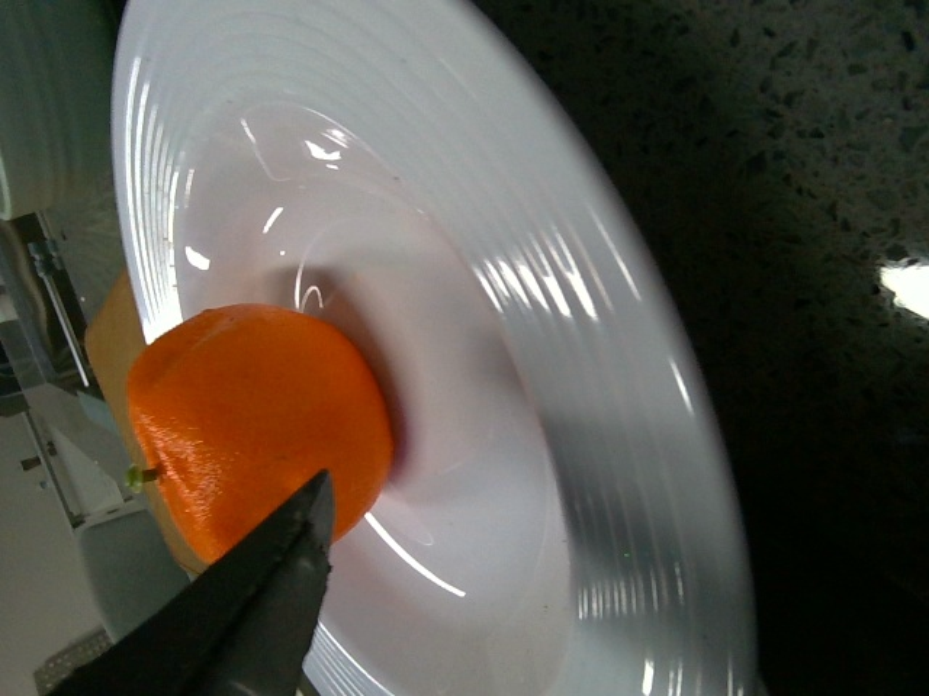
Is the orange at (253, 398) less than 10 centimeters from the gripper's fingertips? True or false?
True
